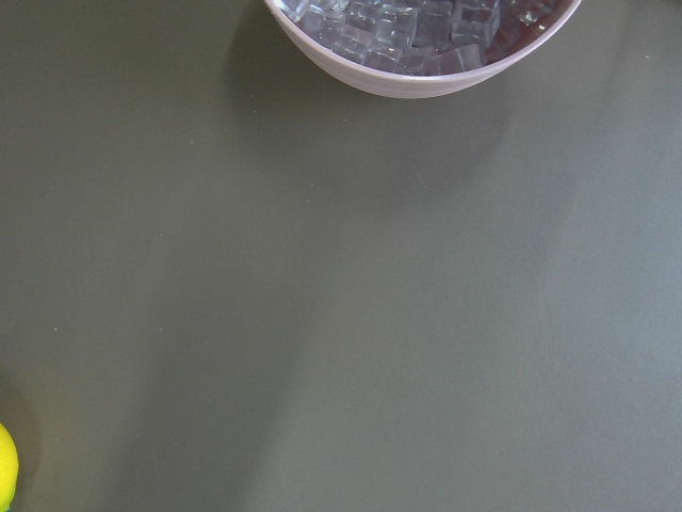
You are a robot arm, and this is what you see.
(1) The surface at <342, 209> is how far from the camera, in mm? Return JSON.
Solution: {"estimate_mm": 339}
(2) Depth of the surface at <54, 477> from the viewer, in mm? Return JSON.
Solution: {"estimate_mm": 321}
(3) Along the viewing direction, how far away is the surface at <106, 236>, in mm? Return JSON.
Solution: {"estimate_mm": 335}
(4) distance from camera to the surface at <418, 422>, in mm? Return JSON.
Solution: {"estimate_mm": 328}
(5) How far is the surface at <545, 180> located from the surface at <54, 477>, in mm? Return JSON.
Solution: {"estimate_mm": 385}
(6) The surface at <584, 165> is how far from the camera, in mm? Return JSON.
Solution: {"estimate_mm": 345}
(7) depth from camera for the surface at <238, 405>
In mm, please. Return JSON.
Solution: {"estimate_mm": 327}
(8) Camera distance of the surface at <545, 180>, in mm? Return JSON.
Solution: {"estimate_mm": 343}
